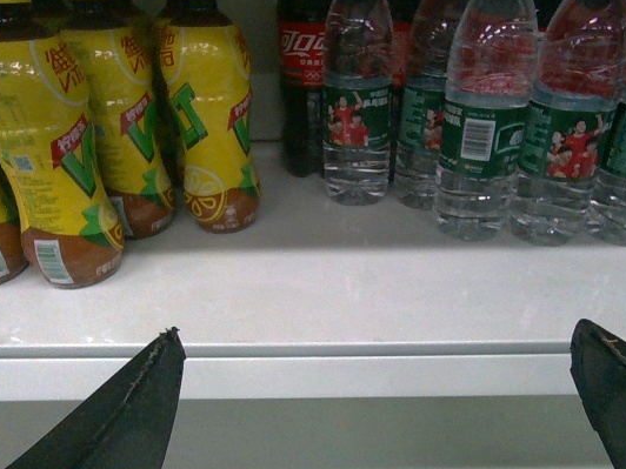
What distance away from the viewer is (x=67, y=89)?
11.73 inches

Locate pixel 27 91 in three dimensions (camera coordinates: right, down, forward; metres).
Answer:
(-0.165, -0.083, 0.282)

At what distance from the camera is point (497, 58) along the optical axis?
1.091 ft

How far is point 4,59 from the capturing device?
10.83 inches

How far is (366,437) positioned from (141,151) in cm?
37.8

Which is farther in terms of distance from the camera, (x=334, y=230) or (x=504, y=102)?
(x=334, y=230)

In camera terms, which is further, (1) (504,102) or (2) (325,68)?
(2) (325,68)

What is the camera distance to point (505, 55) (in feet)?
1.088

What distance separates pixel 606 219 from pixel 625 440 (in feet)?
1.175

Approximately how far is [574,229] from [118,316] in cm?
36.2

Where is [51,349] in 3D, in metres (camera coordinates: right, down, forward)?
(-0.165, 0.073, 0.303)

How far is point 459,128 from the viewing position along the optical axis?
361mm

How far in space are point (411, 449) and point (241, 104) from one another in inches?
15.58

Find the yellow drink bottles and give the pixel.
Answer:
(99,128)

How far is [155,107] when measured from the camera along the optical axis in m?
0.387

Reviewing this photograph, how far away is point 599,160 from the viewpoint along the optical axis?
35.7 cm

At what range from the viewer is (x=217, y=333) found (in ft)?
1.018

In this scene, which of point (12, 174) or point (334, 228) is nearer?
point (12, 174)
